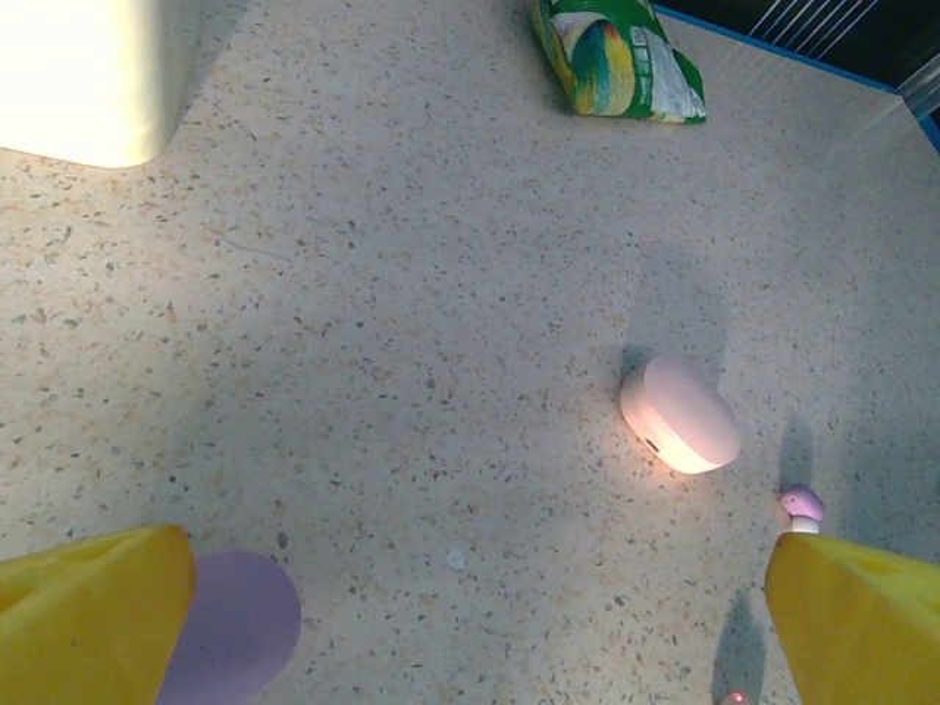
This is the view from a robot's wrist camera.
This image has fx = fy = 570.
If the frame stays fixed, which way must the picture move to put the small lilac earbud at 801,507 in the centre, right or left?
left
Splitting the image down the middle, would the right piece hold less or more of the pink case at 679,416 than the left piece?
more
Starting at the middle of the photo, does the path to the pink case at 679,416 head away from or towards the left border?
away from
